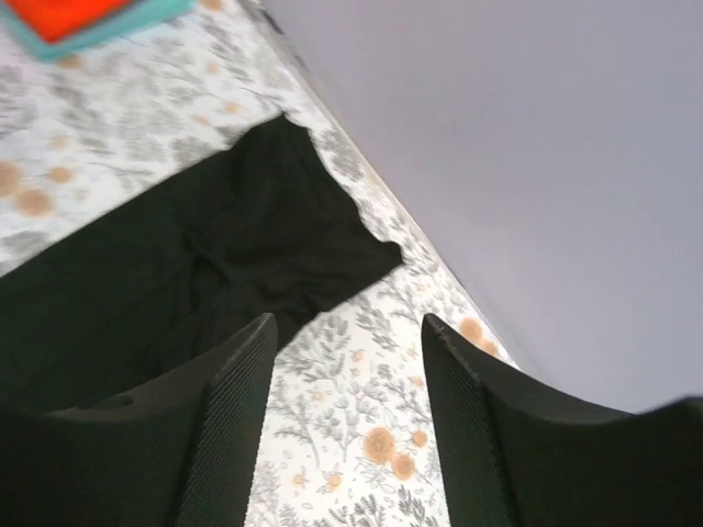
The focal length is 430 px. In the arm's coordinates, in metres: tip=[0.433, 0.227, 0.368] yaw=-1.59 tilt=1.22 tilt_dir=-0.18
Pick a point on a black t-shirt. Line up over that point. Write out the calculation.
Black t-shirt: pixel (188, 265)
Spot straight below the gripper: (221, 381)
Offset right in the image ≈ -0.048 m
Offset up in the image ≈ 0.121 m
Image right, in the arm's axes = (cos(yaw), sin(yaw)) = (cos(-1.59), sin(-1.59)) = (-0.019, -1.000)
Image up, in the arm's axes = (-sin(yaw), cos(yaw)) = (1.000, -0.019)
Move = offset right × image right + offset up × image up = -0.048 × (-0.019, -1.000) + 0.121 × (1.000, -0.019) = (0.122, 0.046) m
Target = tip + move = (0.433, 0.227) + (0.122, 0.046) = (0.555, 0.273) m
Length of the move = √(0.122² + 0.046²) = 0.130 m
Already lined up (within 0.02 m)? 0.130 ≥ 0.02, so no
